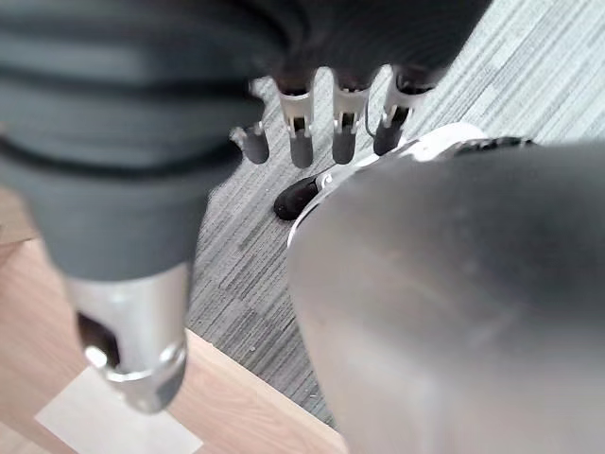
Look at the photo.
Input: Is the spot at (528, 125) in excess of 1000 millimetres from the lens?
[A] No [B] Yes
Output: [A]
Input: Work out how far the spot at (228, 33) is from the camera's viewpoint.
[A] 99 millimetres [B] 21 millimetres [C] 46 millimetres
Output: [C]
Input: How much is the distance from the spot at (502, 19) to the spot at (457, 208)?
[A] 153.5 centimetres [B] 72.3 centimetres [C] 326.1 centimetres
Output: [B]
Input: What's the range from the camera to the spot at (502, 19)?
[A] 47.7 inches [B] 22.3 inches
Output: [B]
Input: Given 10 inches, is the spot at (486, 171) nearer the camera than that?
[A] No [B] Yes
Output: [B]
